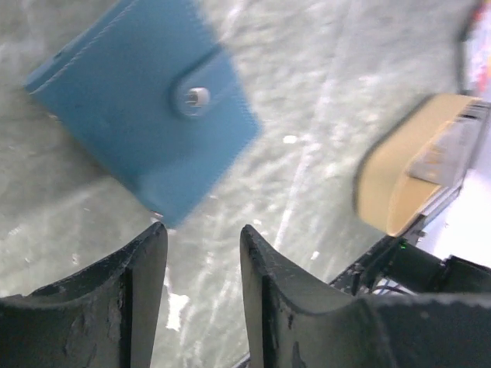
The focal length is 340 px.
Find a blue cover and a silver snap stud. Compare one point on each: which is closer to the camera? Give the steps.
Blue cover: at (114, 83), depth ≈ 13.6 cm
Silver snap stud: at (199, 93), depth ≈ 16.1 cm
Depths: 13.6 < 16.1
Closer to the camera: blue cover
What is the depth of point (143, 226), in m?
0.195
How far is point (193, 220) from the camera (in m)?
0.219
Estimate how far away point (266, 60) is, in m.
0.206
